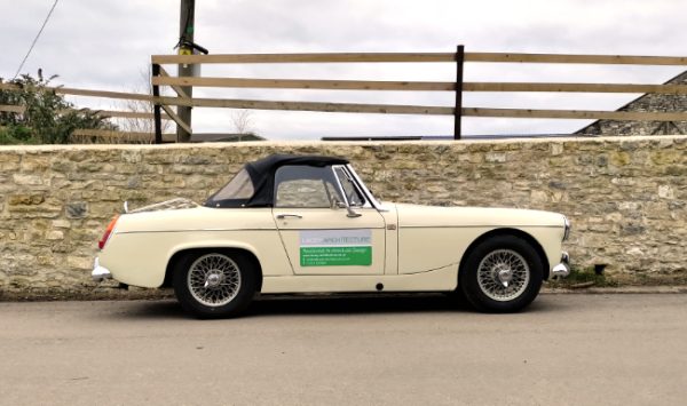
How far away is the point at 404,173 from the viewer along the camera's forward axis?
29.5 feet

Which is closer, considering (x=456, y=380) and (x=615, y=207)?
(x=456, y=380)

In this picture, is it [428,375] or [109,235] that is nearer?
[428,375]

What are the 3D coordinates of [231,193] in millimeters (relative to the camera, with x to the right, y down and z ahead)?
(-1112, -91, 6754)

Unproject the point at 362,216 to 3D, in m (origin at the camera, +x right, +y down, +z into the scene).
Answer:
(0.18, 0.13, 6.53)

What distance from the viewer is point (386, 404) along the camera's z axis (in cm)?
391

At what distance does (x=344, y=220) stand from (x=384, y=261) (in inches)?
21.7

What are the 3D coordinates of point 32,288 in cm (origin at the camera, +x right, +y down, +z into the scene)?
(-386, 107, 843)

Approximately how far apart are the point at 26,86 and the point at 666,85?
10.7m

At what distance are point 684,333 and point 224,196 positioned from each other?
14.3 ft

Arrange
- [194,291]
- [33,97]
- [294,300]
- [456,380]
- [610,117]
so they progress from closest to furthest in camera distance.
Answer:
[456,380] < [194,291] < [294,300] < [610,117] < [33,97]

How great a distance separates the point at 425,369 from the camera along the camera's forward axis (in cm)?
461

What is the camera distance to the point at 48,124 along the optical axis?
11547 mm

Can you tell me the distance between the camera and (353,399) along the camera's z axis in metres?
4.00

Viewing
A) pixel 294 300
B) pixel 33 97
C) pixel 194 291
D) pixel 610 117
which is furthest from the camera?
pixel 33 97

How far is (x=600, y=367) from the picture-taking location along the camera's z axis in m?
4.63

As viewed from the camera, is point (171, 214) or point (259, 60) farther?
point (259, 60)

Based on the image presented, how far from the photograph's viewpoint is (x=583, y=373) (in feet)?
14.8

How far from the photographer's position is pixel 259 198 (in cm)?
663

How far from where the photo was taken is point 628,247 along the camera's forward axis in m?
8.85

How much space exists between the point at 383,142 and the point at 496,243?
9.76ft

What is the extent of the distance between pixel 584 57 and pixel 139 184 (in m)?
6.50

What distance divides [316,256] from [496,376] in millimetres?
2476
